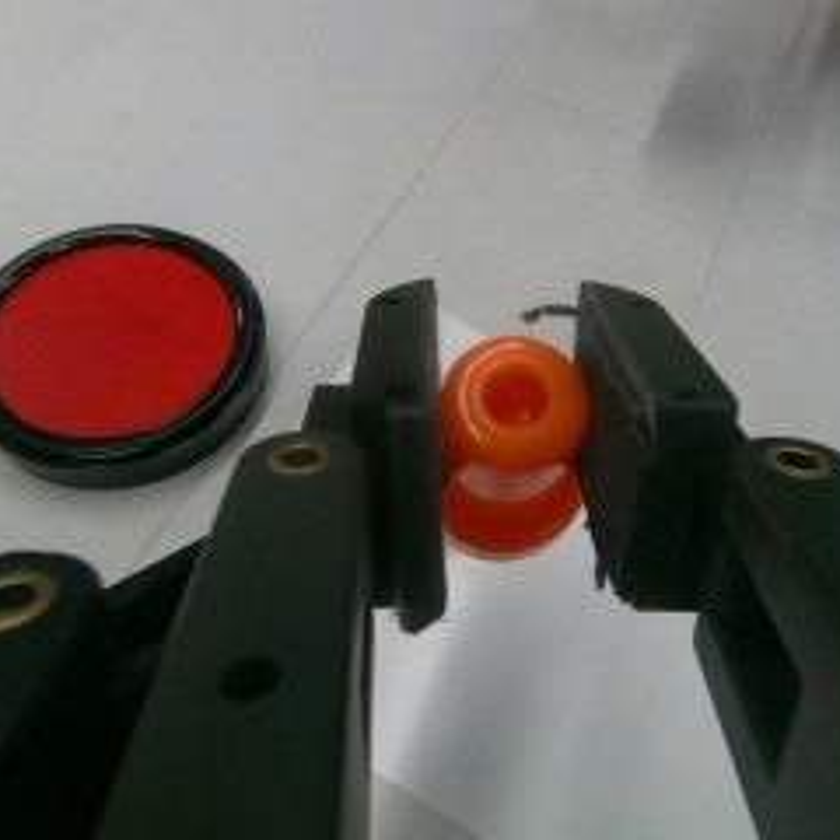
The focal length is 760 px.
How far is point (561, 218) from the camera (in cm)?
22.9
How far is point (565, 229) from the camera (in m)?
0.227
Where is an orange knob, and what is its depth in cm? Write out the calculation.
Pixel: (512, 397)
Endpoints: (514, 337), (514, 558)
Span in pixels = 558 - 337 = 221 px
True span ≈ 3.0 cm
Depth = focal length · true span / span in pixels = 760 · 3.0 / 221 = 10.3 cm
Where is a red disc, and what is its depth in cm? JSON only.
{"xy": [113, 334], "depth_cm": 17.6}
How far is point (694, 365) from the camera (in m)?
0.088
